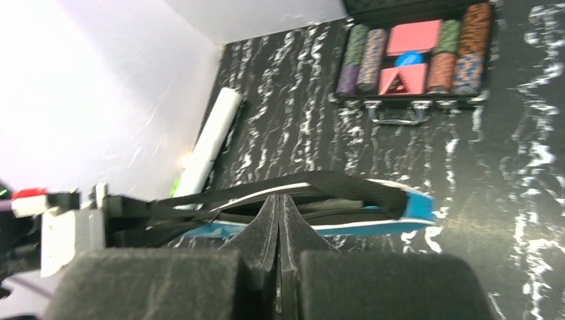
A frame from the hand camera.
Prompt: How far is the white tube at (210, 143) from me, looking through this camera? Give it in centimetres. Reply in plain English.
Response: The white tube at (210, 143) appears at a camera distance of 81.0 cm.

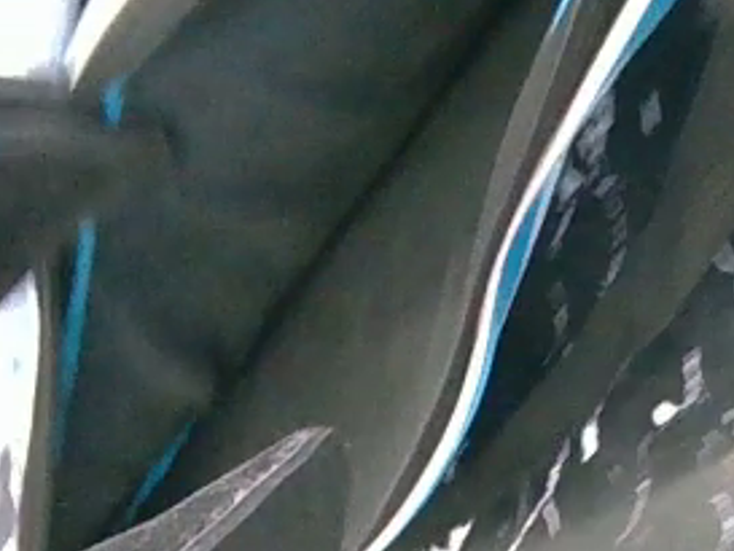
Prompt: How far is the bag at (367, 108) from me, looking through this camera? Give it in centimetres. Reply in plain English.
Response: The bag at (367, 108) appears at a camera distance of 30.8 cm.

